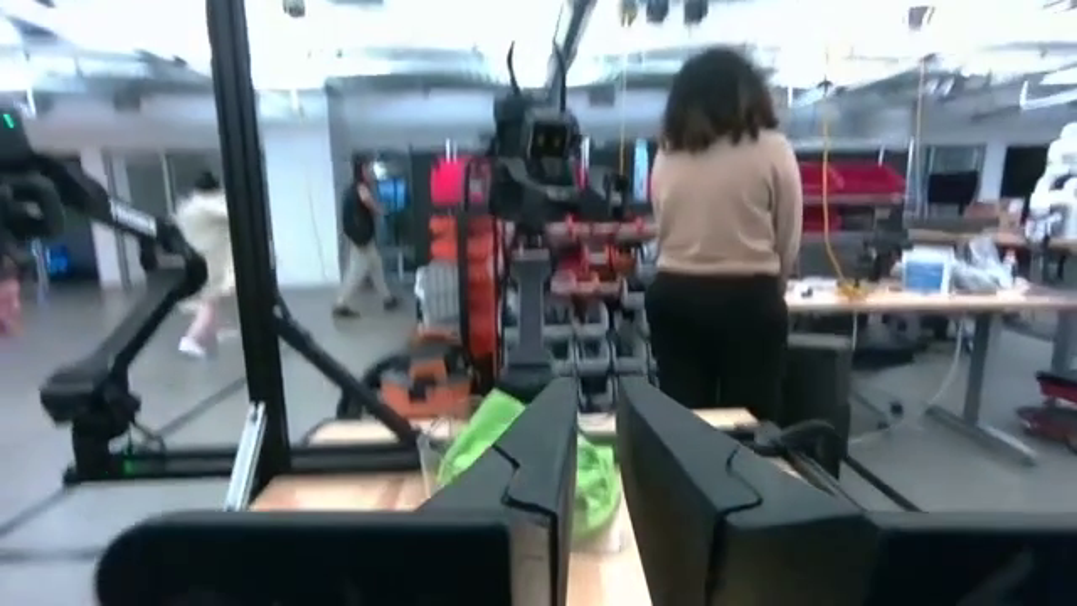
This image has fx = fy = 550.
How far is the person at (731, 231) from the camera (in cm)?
156.0
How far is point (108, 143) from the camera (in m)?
4.727
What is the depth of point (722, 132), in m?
1.497
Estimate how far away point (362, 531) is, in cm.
3.4
